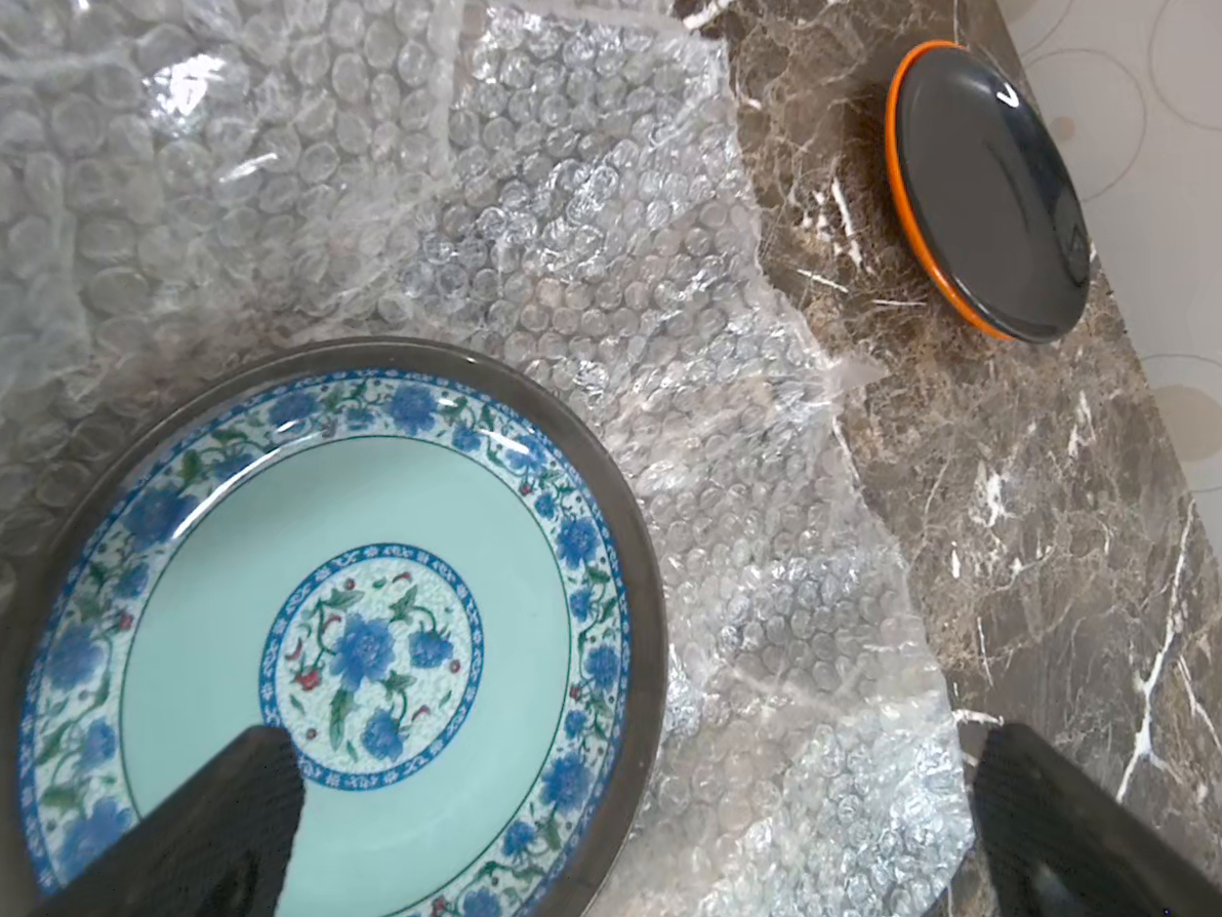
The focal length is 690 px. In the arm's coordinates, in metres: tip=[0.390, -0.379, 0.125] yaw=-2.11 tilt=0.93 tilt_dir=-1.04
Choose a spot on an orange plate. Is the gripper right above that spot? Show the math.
Orange plate: at (904, 209)
Going straight down, the gripper lands at: (416, 690)
Error right in the image ≈ 0.197 m
Error up in the image ≈ 0.182 m
Image right, in the arm's axes = (cos(yaw), sin(yaw)) = (cos(-2.11), sin(-2.11)) = (-0.513, -0.858)
Image up, in the arm's axes = (-sin(yaw), cos(yaw)) = (0.858, -0.513)
Move = error right × image right + error up × image up = 0.197 × (-0.513, -0.858) + 0.182 × (0.858, -0.513) = (0.055, -0.262) m
New position = tip + move = (0.390, -0.379) + (0.055, -0.262) = (0.445, -0.641) m
Distance to move = √(0.055² + (-0.262)²) = 0.268 m
Lined up (within 0.02 m)? 0.268 ≥ 0.02, so no
